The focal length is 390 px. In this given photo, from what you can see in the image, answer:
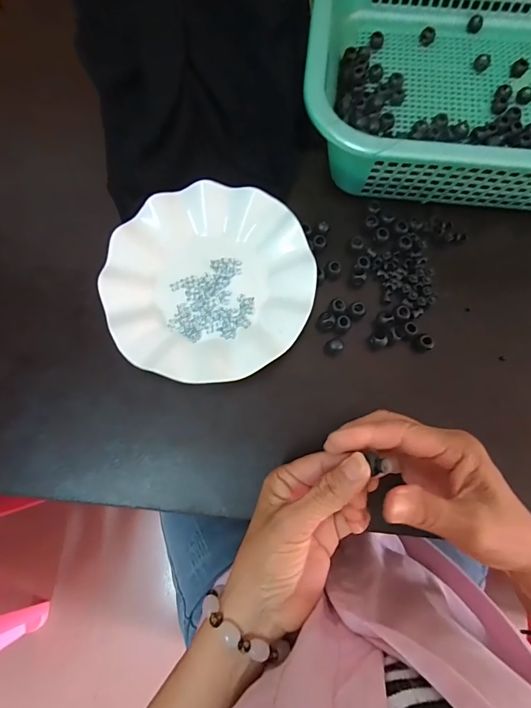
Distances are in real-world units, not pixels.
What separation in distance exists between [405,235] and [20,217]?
1.284ft

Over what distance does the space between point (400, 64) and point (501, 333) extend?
31.0 cm

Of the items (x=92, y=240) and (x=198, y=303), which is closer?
(x=198, y=303)

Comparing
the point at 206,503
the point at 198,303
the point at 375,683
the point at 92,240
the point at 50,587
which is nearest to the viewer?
the point at 375,683

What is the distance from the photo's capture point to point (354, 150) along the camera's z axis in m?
0.283

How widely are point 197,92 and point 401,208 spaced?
0.211 metres

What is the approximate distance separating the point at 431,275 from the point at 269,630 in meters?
0.308

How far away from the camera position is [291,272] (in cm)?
35.1

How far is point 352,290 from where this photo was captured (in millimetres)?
371

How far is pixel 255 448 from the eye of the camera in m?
0.326

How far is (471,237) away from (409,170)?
0.336ft

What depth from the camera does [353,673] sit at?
200 millimetres

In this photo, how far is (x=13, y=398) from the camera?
1.124 ft

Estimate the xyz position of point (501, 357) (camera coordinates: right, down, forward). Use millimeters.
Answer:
(211, 3, 345)

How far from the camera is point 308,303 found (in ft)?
1.117

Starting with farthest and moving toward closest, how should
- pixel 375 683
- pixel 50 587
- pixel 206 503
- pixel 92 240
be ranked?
pixel 50 587
pixel 92 240
pixel 206 503
pixel 375 683

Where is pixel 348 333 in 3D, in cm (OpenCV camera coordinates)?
(7.7, -1.9, 35.7)

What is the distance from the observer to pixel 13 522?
2.973 ft

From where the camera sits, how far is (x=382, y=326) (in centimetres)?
34.5

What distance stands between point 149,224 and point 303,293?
6.27 inches

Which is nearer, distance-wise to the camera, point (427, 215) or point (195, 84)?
point (195, 84)

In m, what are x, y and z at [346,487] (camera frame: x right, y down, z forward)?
(0.048, 0.080, 0.231)

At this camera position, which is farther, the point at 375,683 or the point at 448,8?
the point at 448,8
